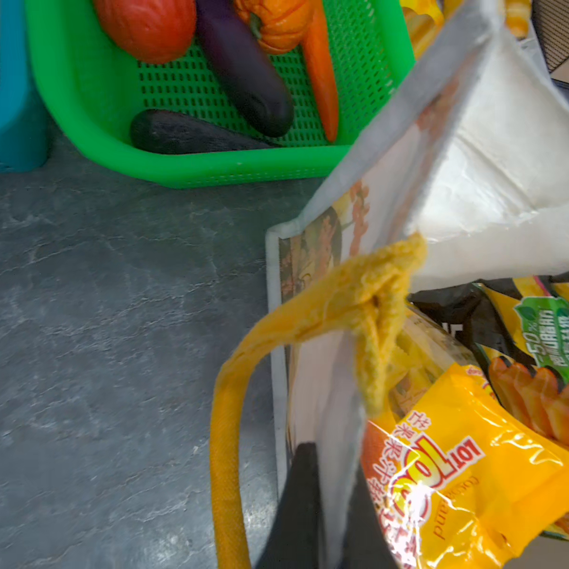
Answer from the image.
Would telling the robot to swing its gripper leftward in the camera frame send it away from it or toward it, with respect to the dark eggplant at (253,86)?
toward it
With pixel x growing to the right, is the dark eggplant at (253,86)'s x-coordinate smaller or larger than the gripper's in the camera image?
smaller
